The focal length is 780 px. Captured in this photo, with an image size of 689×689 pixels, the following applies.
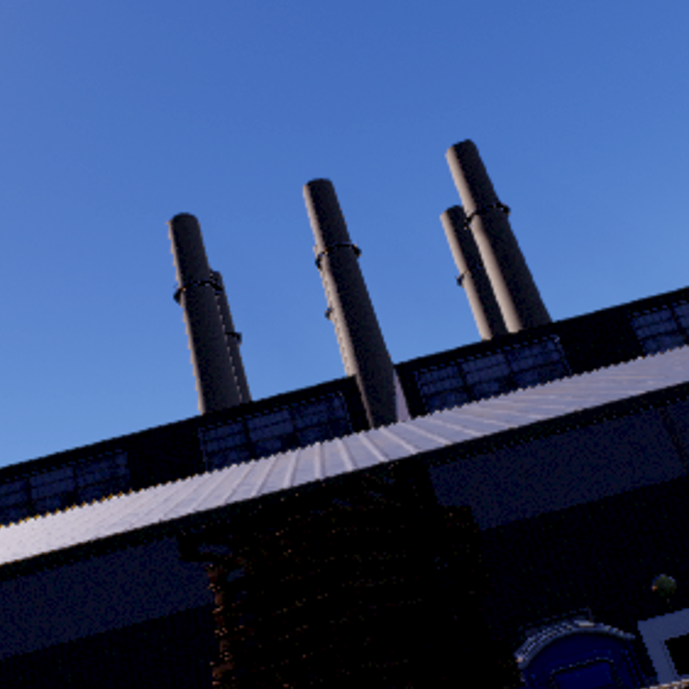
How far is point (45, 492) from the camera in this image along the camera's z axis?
20.5 m

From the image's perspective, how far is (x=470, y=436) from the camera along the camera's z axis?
1125 centimetres

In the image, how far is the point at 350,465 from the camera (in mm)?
11478

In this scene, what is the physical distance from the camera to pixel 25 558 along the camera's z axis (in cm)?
1041

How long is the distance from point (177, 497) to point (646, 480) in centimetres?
974

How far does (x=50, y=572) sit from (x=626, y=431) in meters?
12.8

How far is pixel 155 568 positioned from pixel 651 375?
10576mm

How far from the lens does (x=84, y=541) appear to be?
35.0 ft

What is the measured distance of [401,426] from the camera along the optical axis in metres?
16.1

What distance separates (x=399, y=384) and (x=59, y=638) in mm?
10325

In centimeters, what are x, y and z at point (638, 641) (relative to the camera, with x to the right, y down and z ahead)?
(574, 588, 1514)

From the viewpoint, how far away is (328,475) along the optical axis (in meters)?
11.0

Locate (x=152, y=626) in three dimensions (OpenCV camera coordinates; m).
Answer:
(-3.97, 5.91, 15.81)

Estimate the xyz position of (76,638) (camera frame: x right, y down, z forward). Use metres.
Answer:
(-5.55, 6.17, 15.80)

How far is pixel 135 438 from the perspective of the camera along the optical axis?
20793mm

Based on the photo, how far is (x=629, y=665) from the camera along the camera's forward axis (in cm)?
987
